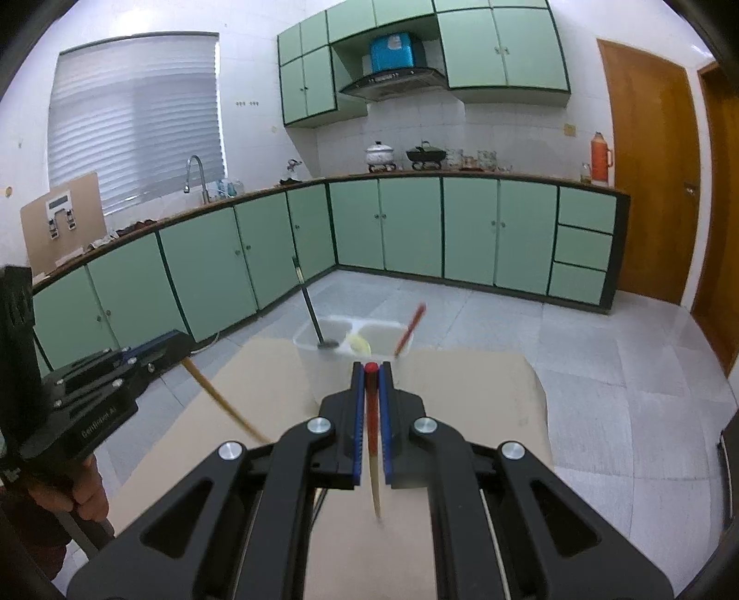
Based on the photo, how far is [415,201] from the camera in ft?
5.844

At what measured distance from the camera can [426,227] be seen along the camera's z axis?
72.06 inches

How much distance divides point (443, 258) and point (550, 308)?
2.602ft

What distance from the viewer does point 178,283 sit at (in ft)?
4.176

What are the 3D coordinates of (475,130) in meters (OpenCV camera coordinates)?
(0.805, -1.315, 1.778)

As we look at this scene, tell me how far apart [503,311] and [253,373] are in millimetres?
1472

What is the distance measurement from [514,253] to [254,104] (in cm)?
236.8

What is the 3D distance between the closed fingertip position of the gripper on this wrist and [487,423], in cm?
30.2

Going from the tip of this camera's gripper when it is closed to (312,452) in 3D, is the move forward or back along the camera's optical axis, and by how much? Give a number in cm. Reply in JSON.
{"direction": "back", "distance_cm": 5.7}

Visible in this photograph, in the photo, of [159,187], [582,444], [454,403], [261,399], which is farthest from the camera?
[159,187]

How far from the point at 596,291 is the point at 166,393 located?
2.503m

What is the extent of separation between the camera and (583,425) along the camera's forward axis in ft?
2.519

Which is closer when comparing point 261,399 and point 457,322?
point 261,399

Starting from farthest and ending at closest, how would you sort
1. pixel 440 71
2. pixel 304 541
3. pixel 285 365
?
pixel 440 71 > pixel 285 365 > pixel 304 541

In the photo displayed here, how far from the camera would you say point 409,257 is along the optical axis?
6.589ft

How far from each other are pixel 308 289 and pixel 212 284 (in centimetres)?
78.8

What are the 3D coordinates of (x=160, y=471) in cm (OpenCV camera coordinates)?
(-31.6, 25.4, 27.6)

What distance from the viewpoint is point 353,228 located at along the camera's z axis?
2158 mm

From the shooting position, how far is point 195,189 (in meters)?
1.667

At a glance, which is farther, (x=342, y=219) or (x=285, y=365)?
(x=342, y=219)

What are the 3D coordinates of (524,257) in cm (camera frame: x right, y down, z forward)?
(93.9, -27.5, 154.1)

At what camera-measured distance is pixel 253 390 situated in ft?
1.475

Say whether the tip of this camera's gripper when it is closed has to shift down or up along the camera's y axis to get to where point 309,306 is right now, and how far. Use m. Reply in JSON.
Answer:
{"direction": "up", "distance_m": 0.031}

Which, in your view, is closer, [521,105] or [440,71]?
[521,105]

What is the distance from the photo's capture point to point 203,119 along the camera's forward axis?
1.536 m

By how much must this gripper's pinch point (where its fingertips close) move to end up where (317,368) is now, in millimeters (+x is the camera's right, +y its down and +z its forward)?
(-73, 51, 236)

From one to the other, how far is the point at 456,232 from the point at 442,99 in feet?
3.816
